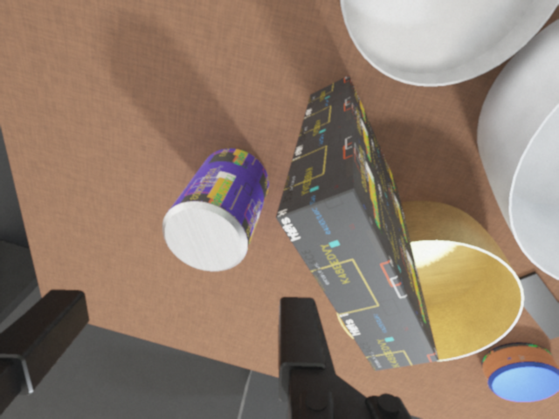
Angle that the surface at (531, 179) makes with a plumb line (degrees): 90 deg
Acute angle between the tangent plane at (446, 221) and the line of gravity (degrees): 3 deg
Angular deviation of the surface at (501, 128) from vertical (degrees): 5 deg
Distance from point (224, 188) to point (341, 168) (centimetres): 15.1 centimeters
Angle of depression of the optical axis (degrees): 55 deg
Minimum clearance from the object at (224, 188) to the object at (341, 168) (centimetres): 7.5 centimeters
